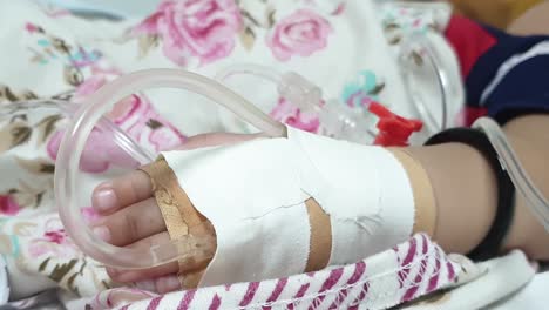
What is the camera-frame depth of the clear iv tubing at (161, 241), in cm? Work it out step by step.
Opposite edges: (217, 82), (76, 245)
True size across the view ≈ 6.2 cm
Size in pixels = √((217 − 76)² + (245 − 82)²) = 216 px
Focal length ≈ 1270 px
Distance from the camera = focal length × true size ÷ size in pixels = 1270 × 6.2 ÷ 216 = 36.5 cm
